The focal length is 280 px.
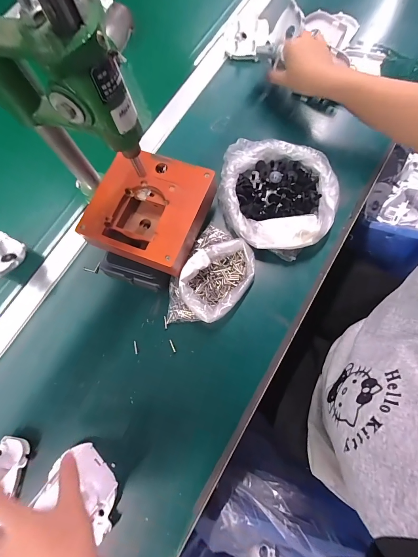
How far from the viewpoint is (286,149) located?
43.4cm

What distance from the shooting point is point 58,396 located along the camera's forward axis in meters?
0.383

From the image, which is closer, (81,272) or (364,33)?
(81,272)

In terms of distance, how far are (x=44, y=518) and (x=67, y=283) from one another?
0.288 metres

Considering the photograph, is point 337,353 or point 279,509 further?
point 279,509

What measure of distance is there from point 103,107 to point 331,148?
412mm

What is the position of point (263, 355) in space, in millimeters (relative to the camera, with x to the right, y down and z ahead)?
(75, 105, 377)

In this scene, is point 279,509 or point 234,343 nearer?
point 234,343

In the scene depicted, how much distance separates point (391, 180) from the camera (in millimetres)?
658

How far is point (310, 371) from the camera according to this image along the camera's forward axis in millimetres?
511

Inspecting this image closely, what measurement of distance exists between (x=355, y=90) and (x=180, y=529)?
0.612m

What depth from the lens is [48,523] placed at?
24.3 cm

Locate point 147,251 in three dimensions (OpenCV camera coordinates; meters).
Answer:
(-0.080, -0.036, 0.356)

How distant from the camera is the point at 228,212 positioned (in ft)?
1.349

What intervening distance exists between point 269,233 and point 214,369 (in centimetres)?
20.4

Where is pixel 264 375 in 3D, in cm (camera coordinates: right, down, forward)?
(7.5, 13.0, 37.1)

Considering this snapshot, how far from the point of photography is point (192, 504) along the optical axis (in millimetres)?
338

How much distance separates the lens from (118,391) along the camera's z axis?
377 mm

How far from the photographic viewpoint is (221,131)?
0.502 metres

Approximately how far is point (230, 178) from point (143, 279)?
201 mm

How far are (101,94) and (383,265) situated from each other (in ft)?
1.947

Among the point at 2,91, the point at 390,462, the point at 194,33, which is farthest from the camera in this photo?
the point at 194,33

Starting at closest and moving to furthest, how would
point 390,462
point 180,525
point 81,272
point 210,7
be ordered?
1. point 390,462
2. point 180,525
3. point 81,272
4. point 210,7
